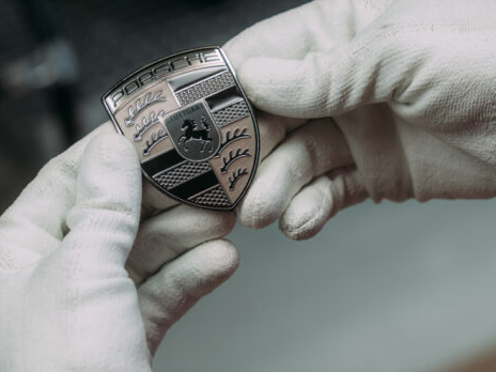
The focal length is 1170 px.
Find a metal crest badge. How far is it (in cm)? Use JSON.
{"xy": [189, 126], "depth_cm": 43.3}
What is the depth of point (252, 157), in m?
0.444
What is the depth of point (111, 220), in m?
0.418
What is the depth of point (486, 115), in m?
0.441
